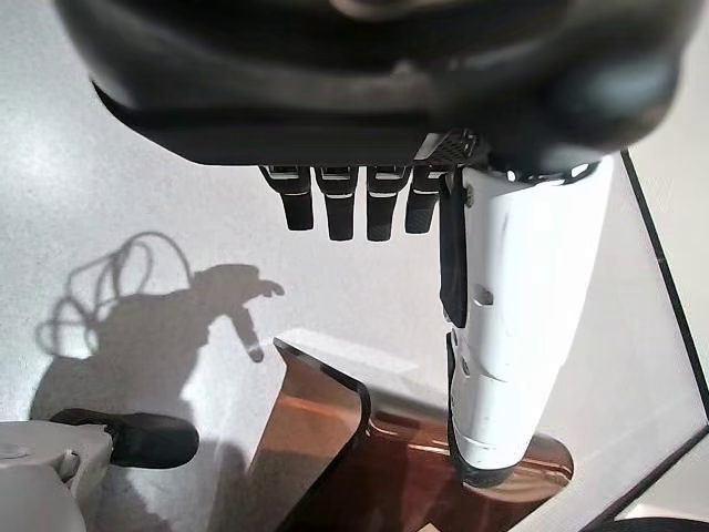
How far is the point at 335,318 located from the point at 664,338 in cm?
121.1

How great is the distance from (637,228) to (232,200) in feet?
4.30

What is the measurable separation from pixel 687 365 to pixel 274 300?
148.4 centimetres

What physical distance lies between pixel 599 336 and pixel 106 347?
117.9 centimetres

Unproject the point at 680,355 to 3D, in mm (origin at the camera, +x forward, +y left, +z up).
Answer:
(1253, -1114, -328)

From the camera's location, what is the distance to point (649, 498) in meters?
0.98

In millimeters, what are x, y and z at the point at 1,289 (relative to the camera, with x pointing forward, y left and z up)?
(451, 459, -35)

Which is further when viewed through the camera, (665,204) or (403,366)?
(665,204)

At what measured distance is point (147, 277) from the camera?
0.53m

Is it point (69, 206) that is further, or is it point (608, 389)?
point (608, 389)

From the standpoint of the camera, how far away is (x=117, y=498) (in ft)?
1.56

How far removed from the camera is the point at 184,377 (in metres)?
0.53

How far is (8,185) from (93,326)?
21.5 cm

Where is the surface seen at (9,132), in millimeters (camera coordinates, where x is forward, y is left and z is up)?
(480, 479, 175)

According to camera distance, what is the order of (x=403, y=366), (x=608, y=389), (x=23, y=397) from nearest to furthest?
(x=23, y=397)
(x=403, y=366)
(x=608, y=389)

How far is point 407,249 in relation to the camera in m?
0.78

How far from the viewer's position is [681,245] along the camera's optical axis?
117.9cm

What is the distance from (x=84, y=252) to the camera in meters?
0.50

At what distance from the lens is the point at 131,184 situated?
0.54m

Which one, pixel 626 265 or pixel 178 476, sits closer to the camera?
pixel 178 476

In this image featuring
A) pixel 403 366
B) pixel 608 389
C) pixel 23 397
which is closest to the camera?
pixel 23 397

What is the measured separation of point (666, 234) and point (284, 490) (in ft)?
4.53

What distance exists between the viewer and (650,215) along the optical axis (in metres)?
1.22
